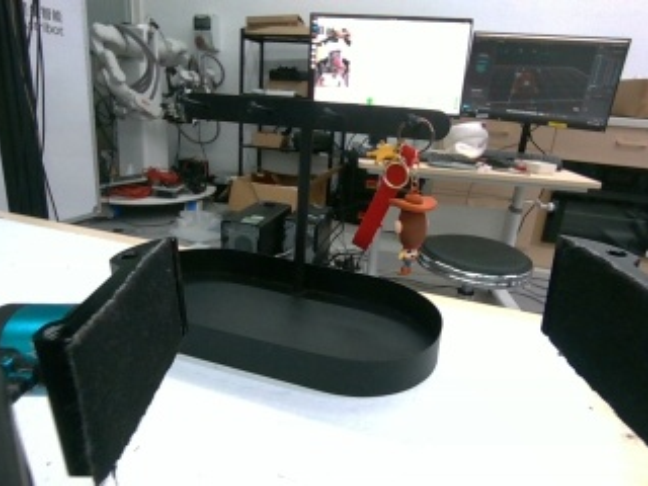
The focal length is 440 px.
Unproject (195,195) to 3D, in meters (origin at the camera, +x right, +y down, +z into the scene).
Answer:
(-0.867, -0.321, 2.954)

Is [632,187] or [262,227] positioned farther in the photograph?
[632,187]

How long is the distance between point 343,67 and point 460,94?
0.465m

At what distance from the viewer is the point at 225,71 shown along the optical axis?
3.308 meters

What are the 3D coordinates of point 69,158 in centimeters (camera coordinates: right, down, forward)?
(-130.7, -43.3, 223.2)

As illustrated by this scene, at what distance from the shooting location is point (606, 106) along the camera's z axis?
1.592 m

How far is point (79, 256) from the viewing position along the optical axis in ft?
1.685

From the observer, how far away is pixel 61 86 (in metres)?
2.095

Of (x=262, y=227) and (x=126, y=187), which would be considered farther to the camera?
(x=126, y=187)

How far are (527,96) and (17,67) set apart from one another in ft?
5.612

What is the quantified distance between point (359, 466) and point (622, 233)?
2608 millimetres

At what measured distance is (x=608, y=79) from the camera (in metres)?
1.570

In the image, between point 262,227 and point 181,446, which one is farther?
point 262,227

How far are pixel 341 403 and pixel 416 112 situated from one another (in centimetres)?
22.9

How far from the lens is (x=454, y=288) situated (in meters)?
2.135

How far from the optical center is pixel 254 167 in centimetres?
344.4

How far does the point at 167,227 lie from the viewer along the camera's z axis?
268.3 centimetres

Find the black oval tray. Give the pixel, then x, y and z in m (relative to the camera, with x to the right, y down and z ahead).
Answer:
(375, 369), at (0.036, 0.087, 0.304)
